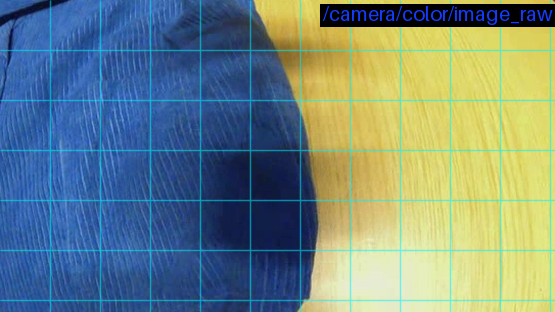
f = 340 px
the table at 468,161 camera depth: 151 millimetres
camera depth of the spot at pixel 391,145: 152 millimetres
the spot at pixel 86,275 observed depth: 118 millimetres
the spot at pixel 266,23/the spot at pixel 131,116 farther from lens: the spot at pixel 266,23
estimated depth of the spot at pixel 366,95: 162 millimetres
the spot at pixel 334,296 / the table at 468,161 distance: 104 millimetres
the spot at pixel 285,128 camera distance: 140 millimetres
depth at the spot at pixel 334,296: 128 millimetres
